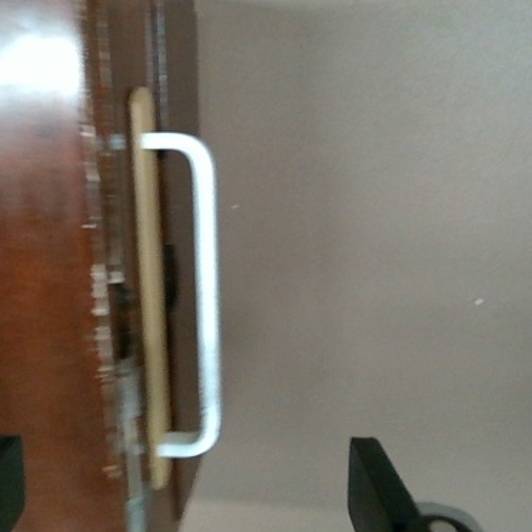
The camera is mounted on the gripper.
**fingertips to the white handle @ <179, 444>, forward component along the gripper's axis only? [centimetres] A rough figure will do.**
12

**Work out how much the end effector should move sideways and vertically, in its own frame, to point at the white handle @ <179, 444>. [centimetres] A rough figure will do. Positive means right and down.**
-1, 5

